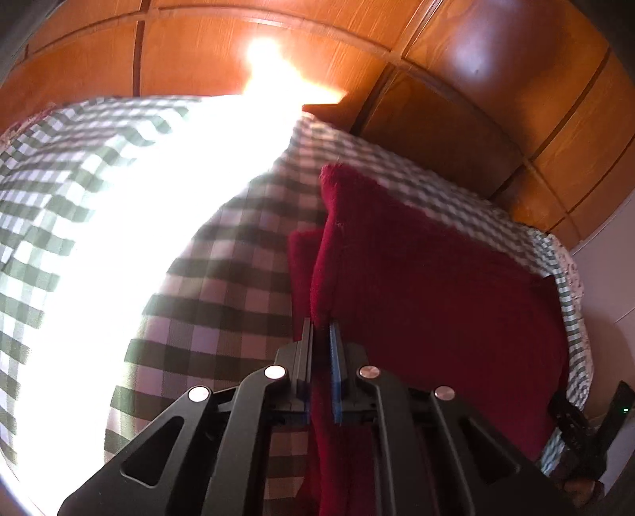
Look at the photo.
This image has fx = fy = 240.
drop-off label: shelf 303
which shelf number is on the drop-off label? Shelf 303
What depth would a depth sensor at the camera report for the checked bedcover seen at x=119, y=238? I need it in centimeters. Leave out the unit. 13
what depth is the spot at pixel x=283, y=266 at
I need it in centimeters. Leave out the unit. 17
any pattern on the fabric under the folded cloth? Gingham-style checks
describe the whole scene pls A two-fingered gripper is holding or touching a folded dark red cloth lying on a green and white checked cover. Brown tiles curve around the edge of the view, and a bright patch of light washes out part of the cover on the left. A second dark mechanical part shows at the lower right.
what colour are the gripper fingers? The gripper fingers are black.
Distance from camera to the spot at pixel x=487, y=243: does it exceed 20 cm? Yes.
